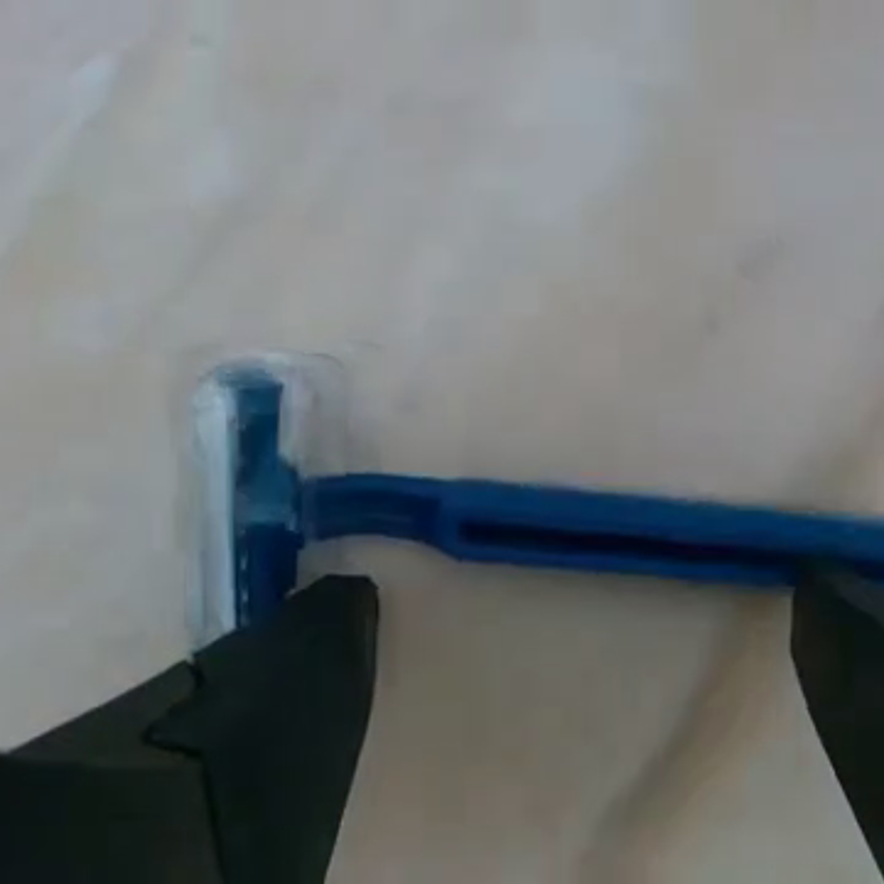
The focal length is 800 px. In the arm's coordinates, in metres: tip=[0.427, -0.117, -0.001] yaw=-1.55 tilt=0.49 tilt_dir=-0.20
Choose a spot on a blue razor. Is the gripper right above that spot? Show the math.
Blue razor: pixel (649, 534)
Going straight down, the gripper lands at: (580, 588)
Offset right in the picture ≈ 0.008 m
Offset up in the picture ≈ 0.008 m
Picture right, in the arm's axes = (cos(yaw), sin(yaw)) = (cos(-1.55), sin(-1.55)) = (0.021, -1.000)
Picture up, in the arm's axes = (-sin(yaw), cos(yaw)) = (1.000, 0.021)
Move = offset right × picture right + offset up × picture up = 0.008 × (0.021, -1.000) + 0.008 × (1.000, 0.021) = (0.008, -0.008) m
Target = tip + move = (0.427, -0.117) + (0.008, -0.008) = (0.435, -0.125) m
Length of the move = √(0.008² + (-0.008)²) = 0.011 m
Lined up (within 0.02 m)? 0.011 < 0.02, so yes
